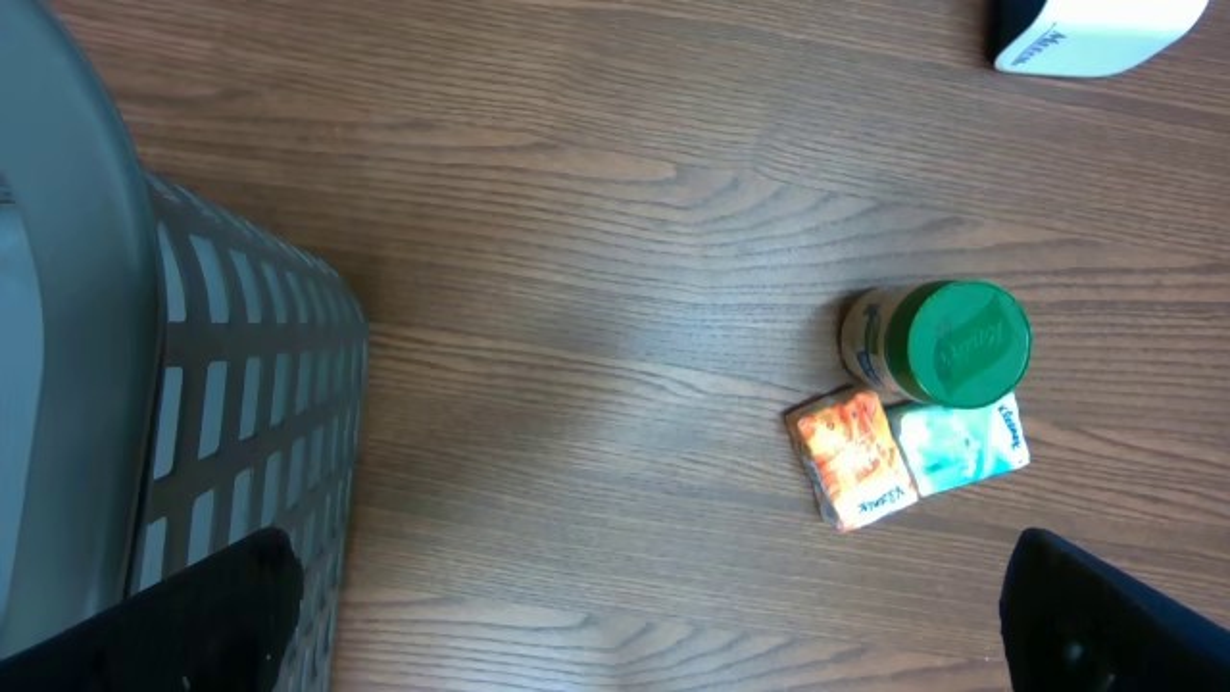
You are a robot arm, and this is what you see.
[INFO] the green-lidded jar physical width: 6.1 centimeters.
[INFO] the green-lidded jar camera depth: 30.9 centimeters.
